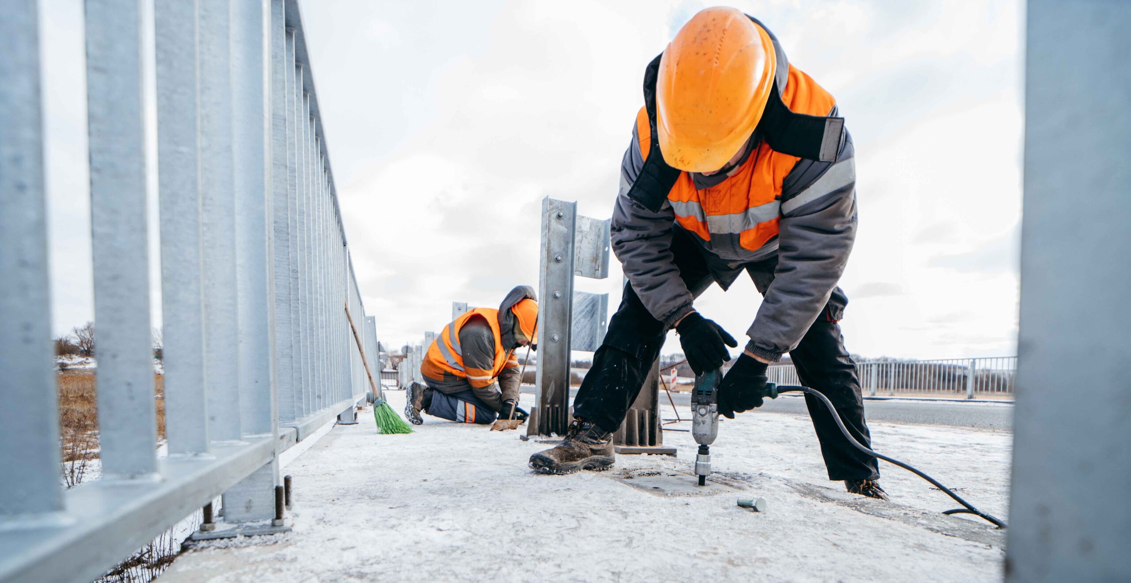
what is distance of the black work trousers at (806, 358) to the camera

1.72 meters

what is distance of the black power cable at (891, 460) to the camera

1.49 meters

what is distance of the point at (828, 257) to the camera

1.47 meters

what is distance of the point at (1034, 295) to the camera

0.63 meters

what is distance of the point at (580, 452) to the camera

1.73 meters

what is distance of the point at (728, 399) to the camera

1.56 meters

